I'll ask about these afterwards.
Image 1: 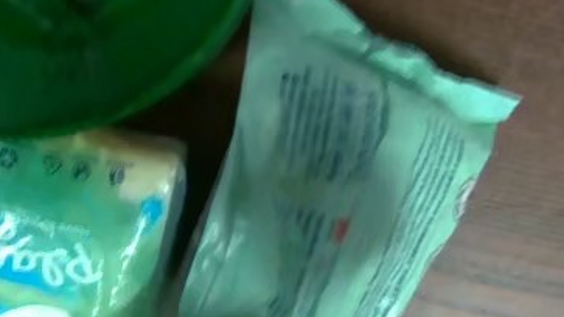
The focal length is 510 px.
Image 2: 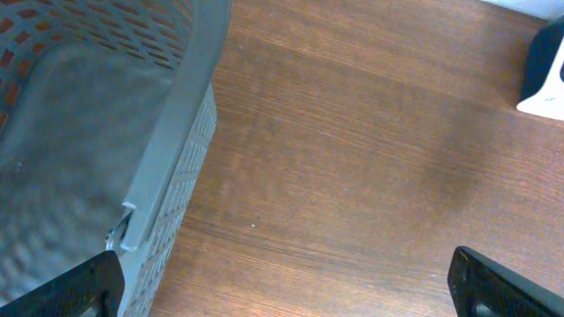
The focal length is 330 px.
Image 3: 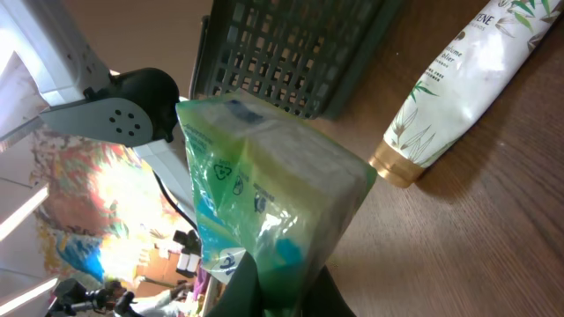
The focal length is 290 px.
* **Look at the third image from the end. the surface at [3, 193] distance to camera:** 4.5 inches
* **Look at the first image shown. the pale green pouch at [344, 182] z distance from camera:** 4.6 inches
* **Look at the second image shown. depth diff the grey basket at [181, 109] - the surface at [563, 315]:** 3.8 inches
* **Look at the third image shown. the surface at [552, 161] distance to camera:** 6.8 inches
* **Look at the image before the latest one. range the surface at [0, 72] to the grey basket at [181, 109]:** 13.3 inches
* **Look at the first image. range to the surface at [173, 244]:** 5.3 inches
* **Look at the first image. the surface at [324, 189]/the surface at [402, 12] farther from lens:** The surface at [402, 12]
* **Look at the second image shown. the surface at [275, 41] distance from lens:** 17.8 inches
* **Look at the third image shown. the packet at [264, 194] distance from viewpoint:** 3.1 inches
